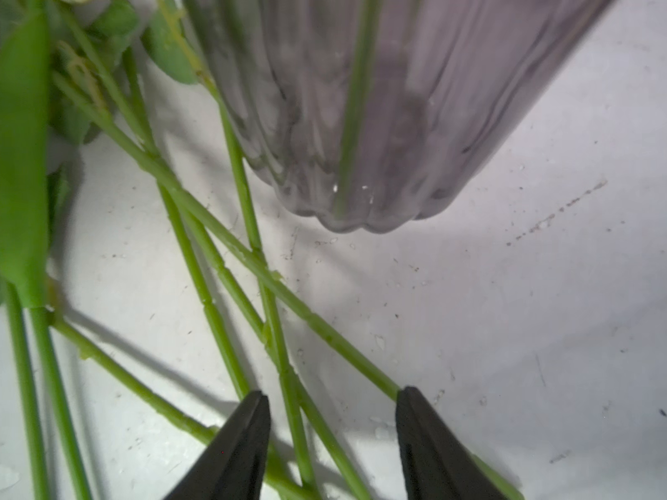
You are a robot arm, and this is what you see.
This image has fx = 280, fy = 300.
In the gripper's forward direction, the gap from the tips to the crossed long green flower stems at [213, 311] measures 4 centimeters.
Seen from the wrist camera, the crossed long green flower stems at [213, 311] is offset from the fingertips by 5 centimeters left.
